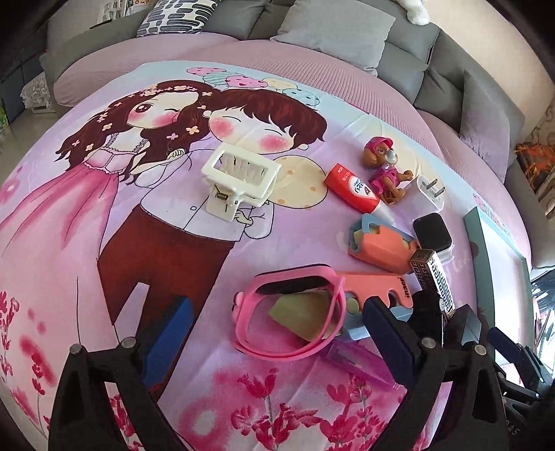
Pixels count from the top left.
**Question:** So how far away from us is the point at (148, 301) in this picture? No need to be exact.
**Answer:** Approximately 11cm.

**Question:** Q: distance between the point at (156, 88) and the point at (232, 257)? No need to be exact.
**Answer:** That's roughly 26cm.

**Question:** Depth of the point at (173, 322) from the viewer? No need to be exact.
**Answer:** Close to 8cm.

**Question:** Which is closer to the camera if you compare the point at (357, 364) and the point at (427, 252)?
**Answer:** The point at (357, 364), I think.

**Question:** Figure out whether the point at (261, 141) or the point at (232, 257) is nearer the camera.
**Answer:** It looks like the point at (232, 257) is nearer.

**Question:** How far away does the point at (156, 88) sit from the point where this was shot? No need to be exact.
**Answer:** 20cm, roughly.

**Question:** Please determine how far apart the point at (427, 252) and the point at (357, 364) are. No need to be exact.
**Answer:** Best guess: 10cm.

